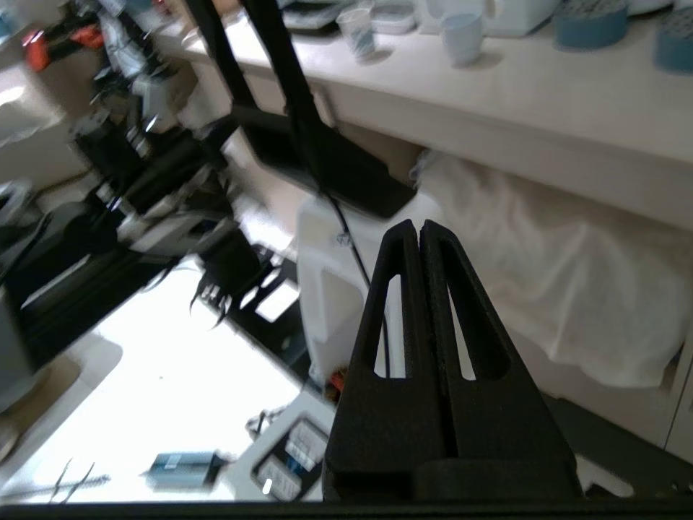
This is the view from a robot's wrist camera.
Input: Could you figure out which of pixel (79, 412) and pixel (384, 113) is farther away?
[1] pixel (384, 113)
[2] pixel (79, 412)
Output: 2
Input: Estimate the distance between the camera and pixel (484, 209).
[1] 106.4 cm
[2] 192.7 cm
[3] 58.7 cm
Output: 1
Input: distance from pixel (79, 412) to pixel (484, 209)?
[1] 32.2 cm
[2] 142.8 cm
[3] 52.9 cm
[4] 86.9 cm
Output: 2
